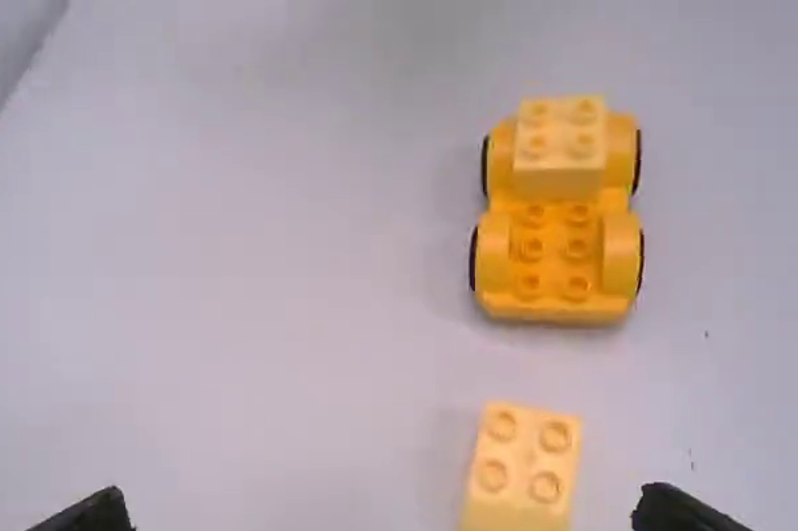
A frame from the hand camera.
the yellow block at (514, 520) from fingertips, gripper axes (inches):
right 1.6, then down 2.0, then forward 1.8
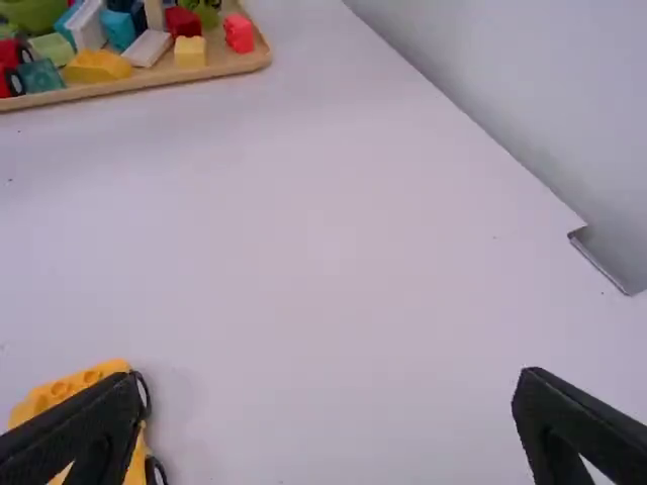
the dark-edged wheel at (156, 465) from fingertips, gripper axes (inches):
left 3.3, then down 4.2, then forward 2.2
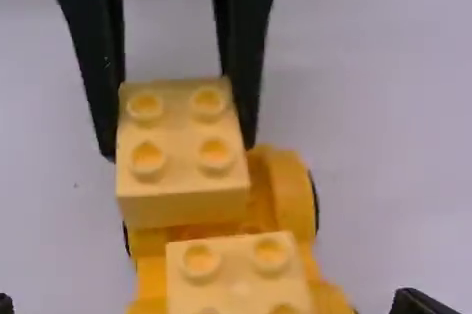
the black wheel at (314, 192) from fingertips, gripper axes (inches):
right 1.4, then up 0.4, then forward 1.6
